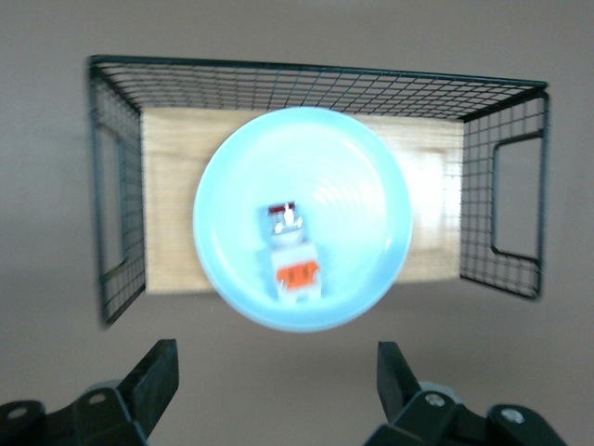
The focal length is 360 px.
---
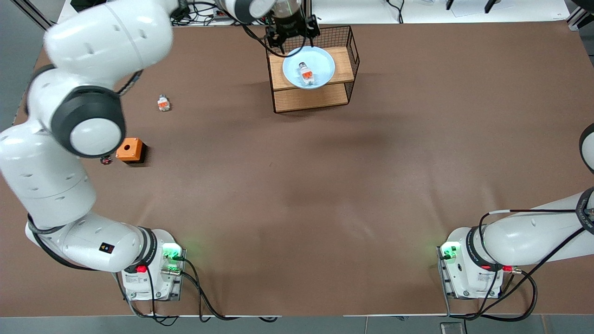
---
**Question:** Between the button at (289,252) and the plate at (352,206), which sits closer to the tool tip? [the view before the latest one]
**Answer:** the button

